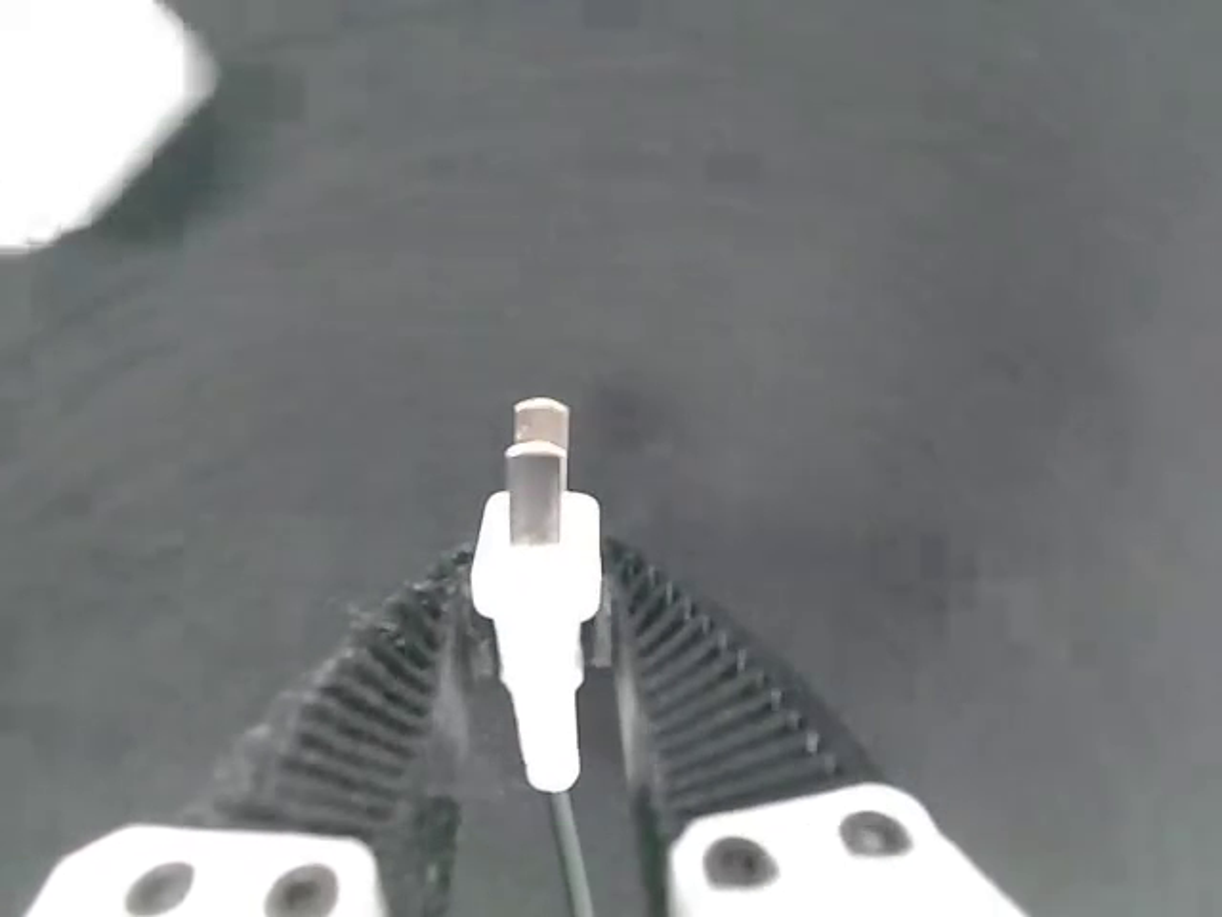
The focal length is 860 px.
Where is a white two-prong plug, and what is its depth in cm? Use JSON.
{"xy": [537, 574], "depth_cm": 11.1}
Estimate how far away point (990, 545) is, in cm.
15.1
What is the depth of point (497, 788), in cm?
14.4
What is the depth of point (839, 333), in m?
0.135
